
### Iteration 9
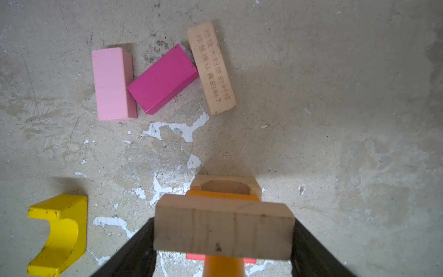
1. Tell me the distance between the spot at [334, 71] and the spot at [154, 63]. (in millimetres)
170
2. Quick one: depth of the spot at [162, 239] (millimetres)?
80

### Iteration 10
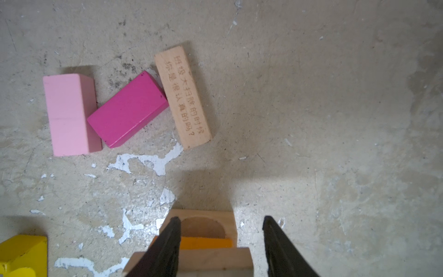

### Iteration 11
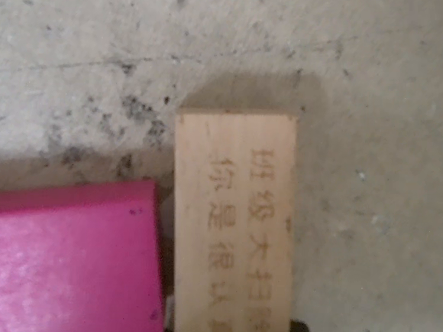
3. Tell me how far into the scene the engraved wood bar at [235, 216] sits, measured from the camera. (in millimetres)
82

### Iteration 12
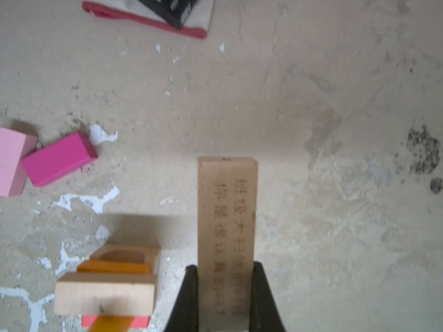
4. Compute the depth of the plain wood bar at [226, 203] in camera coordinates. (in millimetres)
77
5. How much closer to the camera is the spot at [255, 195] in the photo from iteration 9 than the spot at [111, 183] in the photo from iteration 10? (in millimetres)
21
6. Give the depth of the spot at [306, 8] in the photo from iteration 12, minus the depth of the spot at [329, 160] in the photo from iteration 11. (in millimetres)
137
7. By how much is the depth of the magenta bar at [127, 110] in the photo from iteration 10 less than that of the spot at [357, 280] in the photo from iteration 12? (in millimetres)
109
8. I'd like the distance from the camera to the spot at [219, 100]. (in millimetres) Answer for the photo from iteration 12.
221
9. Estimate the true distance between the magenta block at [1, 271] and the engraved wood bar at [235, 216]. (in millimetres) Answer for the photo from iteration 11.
48
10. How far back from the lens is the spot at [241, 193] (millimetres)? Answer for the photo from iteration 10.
146
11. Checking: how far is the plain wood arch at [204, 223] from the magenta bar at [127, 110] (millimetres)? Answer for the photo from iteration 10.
107
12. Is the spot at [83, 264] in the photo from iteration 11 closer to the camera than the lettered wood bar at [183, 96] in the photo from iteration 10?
Yep.
